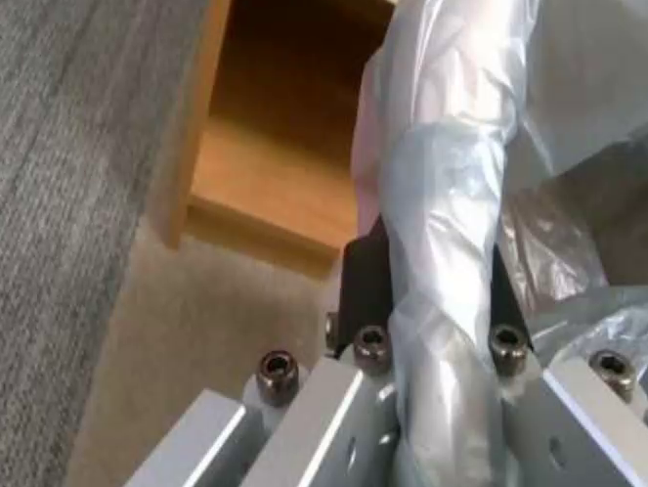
Judging by eye, pixel (76, 24) is 55.1 cm from the camera.
Judging by eye, pixel (48, 486) is 37.6 cm from the camera.
Judging by eye, pixel (186, 192) is 43.4 cm from the camera.
Judging by eye, pixel (274, 259) is 50.4 cm from the camera.
Judging by eye, pixel (173, 226) is 46.3 cm from the camera.
Judging by eye, pixel (237, 269) is 49.6 cm from the camera.
In camera coordinates, pixel (273, 337) has a depth of 48.2 cm.
The segment joining pixel (76, 24) and pixel (48, 486) has a length of 36.9 cm.
